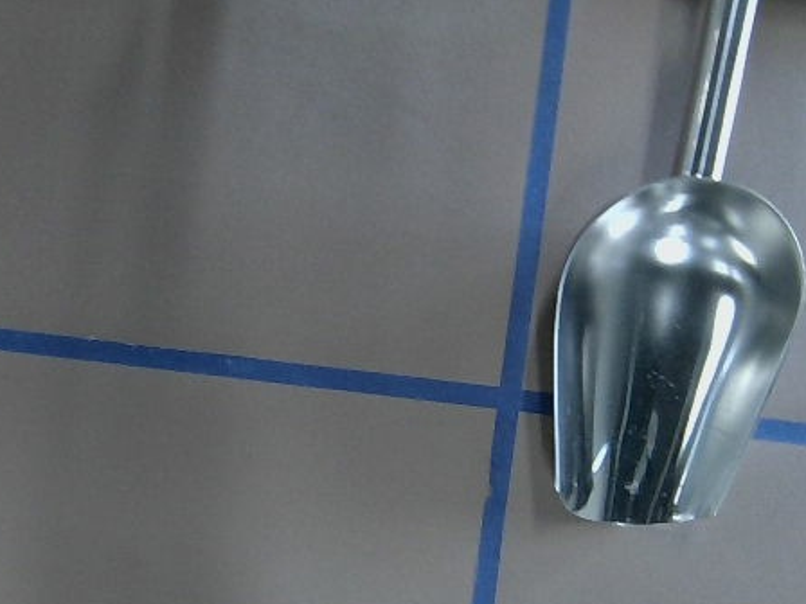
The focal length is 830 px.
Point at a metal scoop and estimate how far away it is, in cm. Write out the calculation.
Position in the image: (682, 279)
Opposite edges: (597, 218), (803, 287)
Size in pixels = √((803 − 597)² + (287 − 218)²) = 217 px
True size ≈ 8.6 cm
Depth = focal length × true size ÷ size in pixels = 830 × 8.6 ÷ 217 = 32.9 cm
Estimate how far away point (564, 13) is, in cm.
37.1
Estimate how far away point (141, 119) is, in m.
0.372
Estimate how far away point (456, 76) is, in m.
0.371
